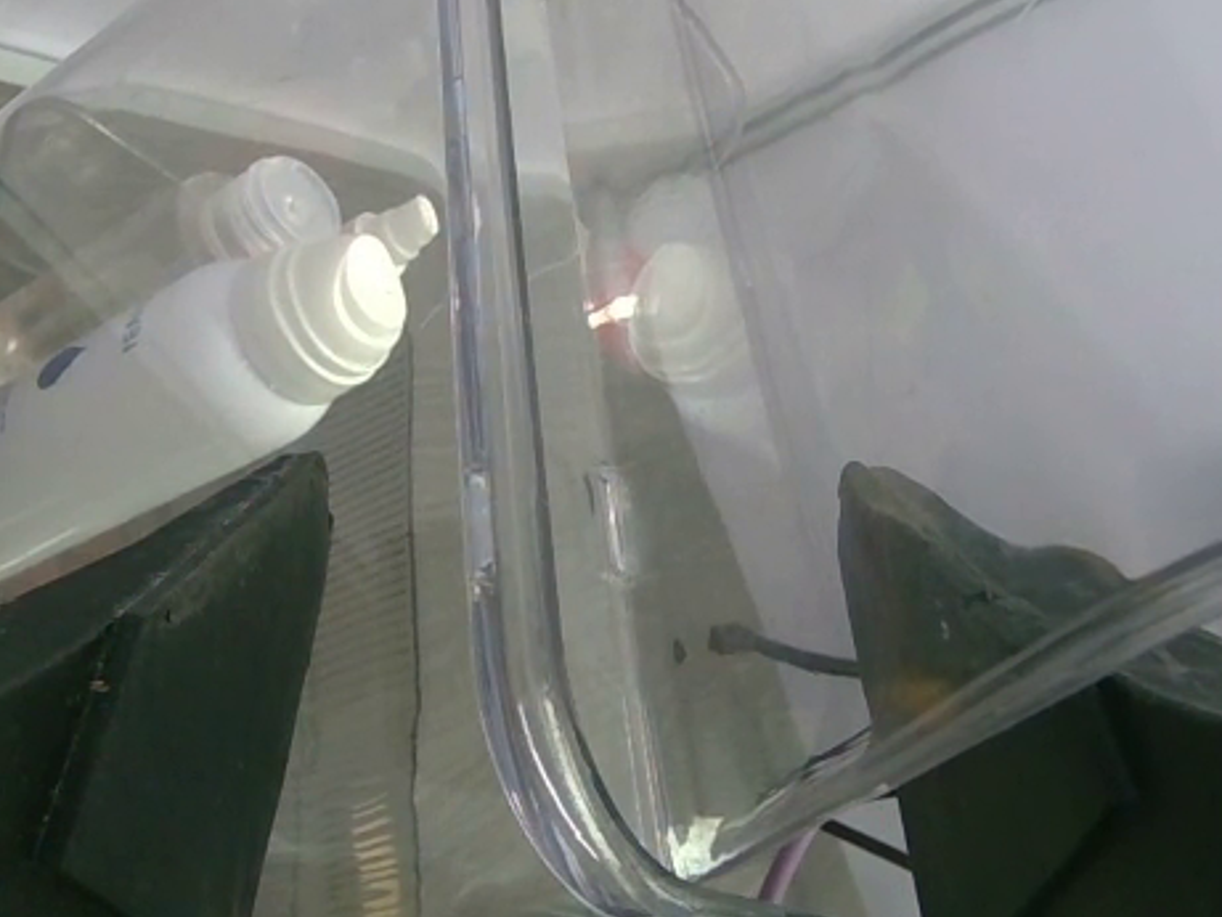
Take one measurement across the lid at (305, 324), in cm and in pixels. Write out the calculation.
True size ≈ 3.6 cm
Edges: (243, 345), (402, 293)
Apparent size = √((402 − 243)² + (345 − 293)²) = 167 px
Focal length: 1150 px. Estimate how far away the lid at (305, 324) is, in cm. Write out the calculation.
Depth = focal length × true size ÷ apparent size = 1150 × 3.6 ÷ 167 = 24.8 cm
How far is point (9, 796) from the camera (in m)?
0.070
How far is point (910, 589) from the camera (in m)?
0.118
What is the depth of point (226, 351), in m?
0.244
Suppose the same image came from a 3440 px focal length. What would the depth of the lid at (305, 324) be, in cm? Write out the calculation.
Depth = focal length × true size ÷ apparent size = 3440 × 3.6 ÷ 167 = 74.2 cm
